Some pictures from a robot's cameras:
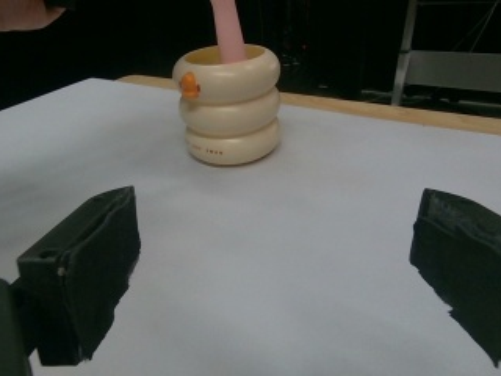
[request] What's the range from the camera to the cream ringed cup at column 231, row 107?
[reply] 12.0 inches
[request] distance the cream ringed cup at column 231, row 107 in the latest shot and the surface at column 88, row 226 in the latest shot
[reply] 9.7 inches
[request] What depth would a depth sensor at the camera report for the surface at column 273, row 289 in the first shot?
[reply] 8.5 inches
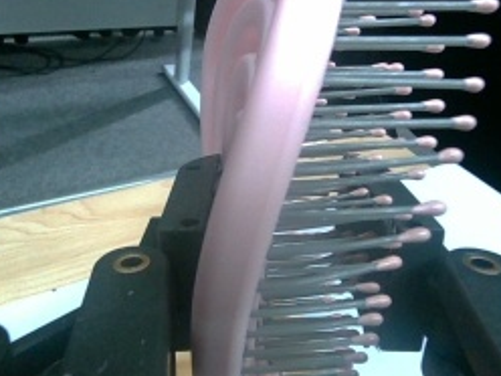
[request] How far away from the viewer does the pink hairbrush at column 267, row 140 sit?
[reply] 2.3 inches
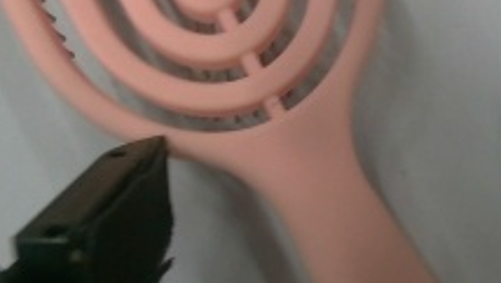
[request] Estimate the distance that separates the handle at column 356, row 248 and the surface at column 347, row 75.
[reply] 1.4 inches
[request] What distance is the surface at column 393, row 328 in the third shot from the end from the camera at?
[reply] 7.5 inches
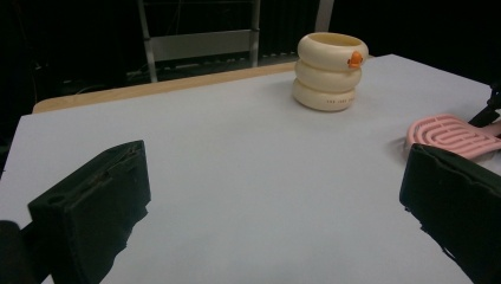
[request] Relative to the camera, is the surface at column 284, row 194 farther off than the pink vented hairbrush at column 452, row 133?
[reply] nope
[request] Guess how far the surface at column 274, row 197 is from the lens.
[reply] 9.8 inches
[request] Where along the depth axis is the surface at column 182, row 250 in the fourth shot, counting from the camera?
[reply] 7.9 inches
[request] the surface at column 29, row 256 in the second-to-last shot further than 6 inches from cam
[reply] nope
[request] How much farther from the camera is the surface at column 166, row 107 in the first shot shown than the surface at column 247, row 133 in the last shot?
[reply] 6.1 inches
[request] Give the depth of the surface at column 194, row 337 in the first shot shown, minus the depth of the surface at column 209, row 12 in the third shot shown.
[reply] 3.5 inches
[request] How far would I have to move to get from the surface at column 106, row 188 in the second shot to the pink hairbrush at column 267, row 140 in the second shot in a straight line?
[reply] 50.0 inches
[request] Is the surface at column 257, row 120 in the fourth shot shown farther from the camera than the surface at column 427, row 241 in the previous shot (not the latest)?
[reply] yep
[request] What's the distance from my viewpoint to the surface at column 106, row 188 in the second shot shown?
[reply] 49.5 inches
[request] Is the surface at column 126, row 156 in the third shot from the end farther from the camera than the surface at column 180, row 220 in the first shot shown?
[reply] yep
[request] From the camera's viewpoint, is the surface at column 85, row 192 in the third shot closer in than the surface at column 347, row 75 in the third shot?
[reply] yep
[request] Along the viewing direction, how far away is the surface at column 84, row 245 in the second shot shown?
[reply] 12.6 inches
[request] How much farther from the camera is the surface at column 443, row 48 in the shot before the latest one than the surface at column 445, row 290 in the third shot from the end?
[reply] 2.4 inches
